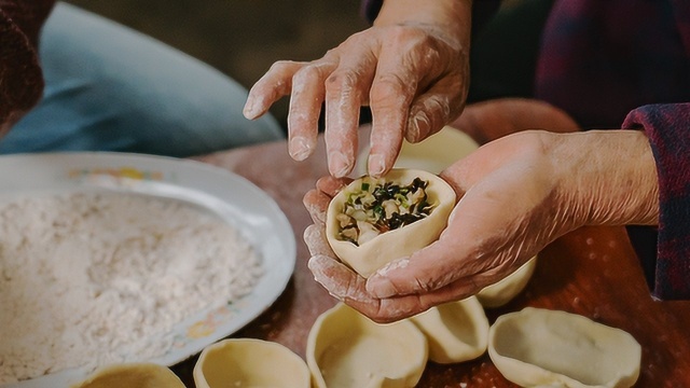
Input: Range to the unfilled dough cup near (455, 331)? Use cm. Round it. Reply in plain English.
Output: Estimated at 68 cm.
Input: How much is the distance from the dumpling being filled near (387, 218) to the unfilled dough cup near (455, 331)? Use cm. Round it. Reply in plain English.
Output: Best guess: 8 cm.
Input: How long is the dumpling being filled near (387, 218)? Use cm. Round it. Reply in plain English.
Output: Roughly 7 cm at its longest.
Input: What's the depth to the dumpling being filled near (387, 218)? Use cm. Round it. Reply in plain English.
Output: 66 cm, roughly.
